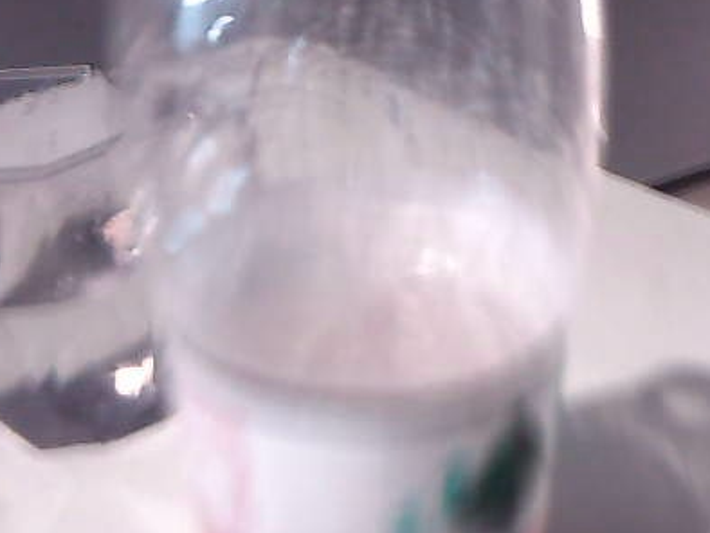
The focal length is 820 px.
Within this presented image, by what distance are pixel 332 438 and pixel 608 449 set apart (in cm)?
18.2

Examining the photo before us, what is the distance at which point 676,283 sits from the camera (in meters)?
0.349

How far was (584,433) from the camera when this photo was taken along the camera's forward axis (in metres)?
0.276

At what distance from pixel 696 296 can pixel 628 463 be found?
108mm

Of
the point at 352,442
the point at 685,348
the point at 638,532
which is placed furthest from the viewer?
the point at 685,348

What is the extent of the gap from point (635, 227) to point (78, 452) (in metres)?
0.265

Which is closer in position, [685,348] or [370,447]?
[370,447]

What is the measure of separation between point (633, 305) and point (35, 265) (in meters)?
0.230

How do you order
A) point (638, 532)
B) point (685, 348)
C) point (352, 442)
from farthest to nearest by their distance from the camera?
point (685, 348) > point (638, 532) > point (352, 442)

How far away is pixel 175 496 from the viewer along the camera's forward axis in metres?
0.262

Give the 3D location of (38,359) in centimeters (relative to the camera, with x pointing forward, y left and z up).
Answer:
(25.5, 9.5, -2.8)

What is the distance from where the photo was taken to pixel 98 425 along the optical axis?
10.99 inches

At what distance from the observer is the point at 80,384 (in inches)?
10.55

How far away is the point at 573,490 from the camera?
25.5 cm

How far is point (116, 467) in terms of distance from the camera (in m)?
0.274

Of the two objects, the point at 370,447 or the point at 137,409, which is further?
the point at 137,409

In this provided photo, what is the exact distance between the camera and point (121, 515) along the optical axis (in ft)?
0.842

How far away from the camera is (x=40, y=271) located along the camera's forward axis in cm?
23.8

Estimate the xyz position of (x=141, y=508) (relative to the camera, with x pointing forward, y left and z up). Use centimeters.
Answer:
(25.9, 6.6, -7.5)

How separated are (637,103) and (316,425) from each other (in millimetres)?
1943

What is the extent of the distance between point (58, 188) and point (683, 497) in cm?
20.6

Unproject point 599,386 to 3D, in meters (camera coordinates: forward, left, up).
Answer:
(0.296, -0.090, -0.044)
